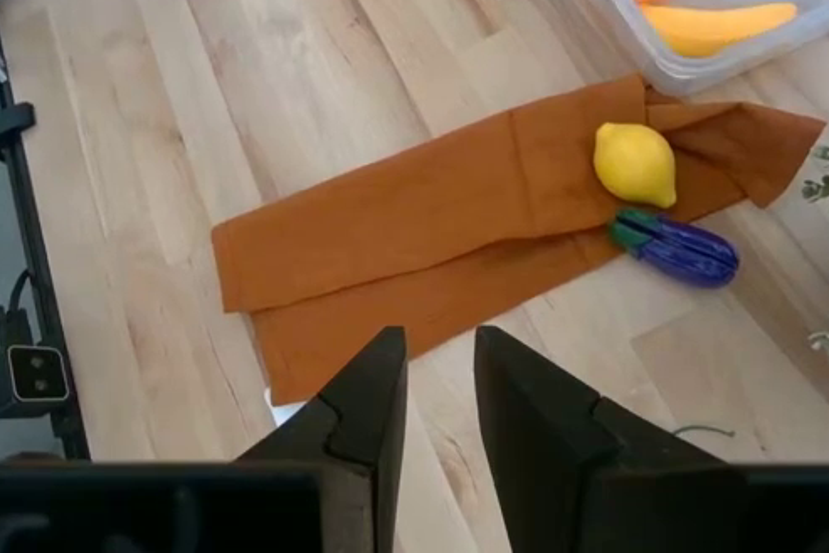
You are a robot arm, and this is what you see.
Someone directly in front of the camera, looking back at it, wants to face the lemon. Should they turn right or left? Left.
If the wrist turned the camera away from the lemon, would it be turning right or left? Left.
